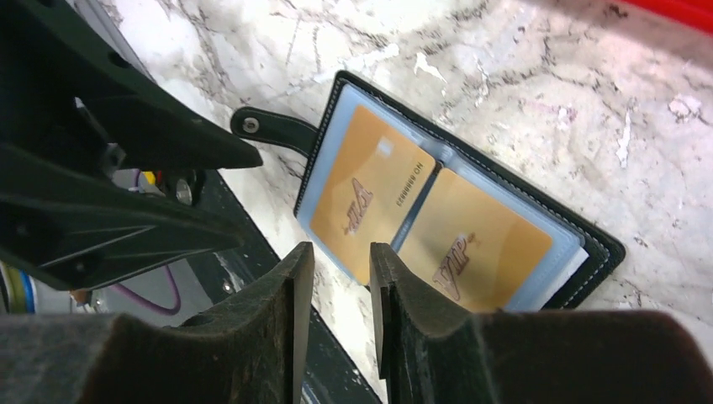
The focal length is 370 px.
Prompt: Would the point at (691, 329) be farther from the viewpoint than the point at (196, 185)? Return a boolean.
Response: false

Prompt: Which object, the point at (480, 286) or the point at (404, 318), has more distance to the camera?
Response: point at (480, 286)

Prompt: Give an estimate of the distance between the point at (198, 102) and the point at (61, 177). (Unit: inches) Number only.
Response: 8.2

Prompt: Give the depth of the point at (61, 177) relative to the camera. (Unit: inches) Number only.
Response: 5.2

Prompt: Depth ordering question: the point at (560, 134) in front of the point at (198, 102) relative to the camera? Return a boolean.
Response: true

